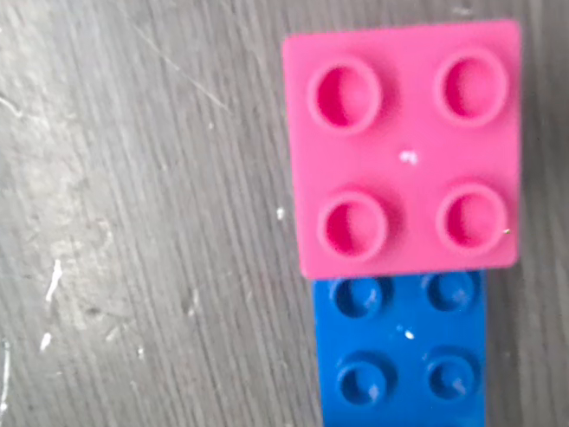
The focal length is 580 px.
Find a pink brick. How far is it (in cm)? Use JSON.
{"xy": [403, 103], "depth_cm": 7.8}
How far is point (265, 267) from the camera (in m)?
0.123
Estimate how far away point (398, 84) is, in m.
0.077
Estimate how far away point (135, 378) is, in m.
0.129
